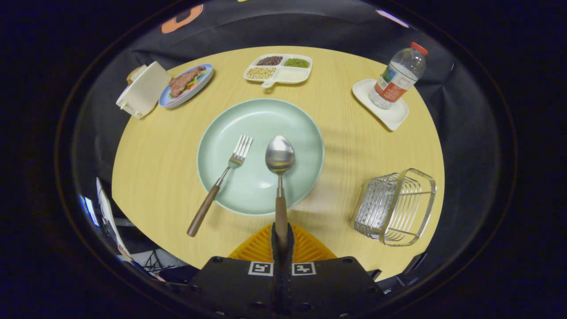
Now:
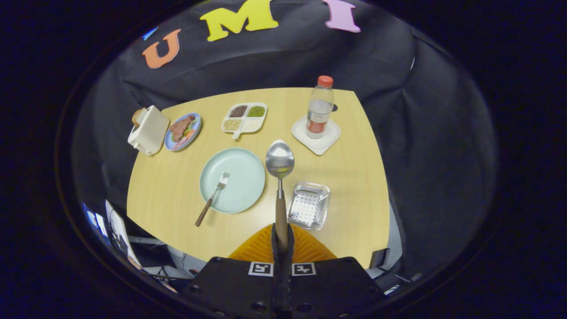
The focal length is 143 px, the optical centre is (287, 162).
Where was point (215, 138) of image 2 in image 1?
[233, 88]
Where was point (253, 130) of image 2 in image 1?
[295, 81]
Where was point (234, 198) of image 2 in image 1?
[255, 186]
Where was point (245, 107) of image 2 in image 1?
[280, 58]
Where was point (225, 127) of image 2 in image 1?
[249, 75]
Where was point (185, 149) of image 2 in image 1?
[185, 104]
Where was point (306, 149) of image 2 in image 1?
[374, 118]
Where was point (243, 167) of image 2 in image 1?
[279, 131]
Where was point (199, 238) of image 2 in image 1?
[193, 245]
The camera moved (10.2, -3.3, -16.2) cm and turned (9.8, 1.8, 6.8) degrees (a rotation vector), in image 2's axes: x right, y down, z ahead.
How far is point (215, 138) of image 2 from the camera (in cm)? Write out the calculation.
Same point in image 1: (233, 88)
Lens distortion: too large to triangulate
Depth ≈ 46.2 cm
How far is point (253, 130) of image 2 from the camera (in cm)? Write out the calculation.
Same point in image 1: (295, 81)
Lens distortion: too large to triangulate
Depth ≈ 45.3 cm
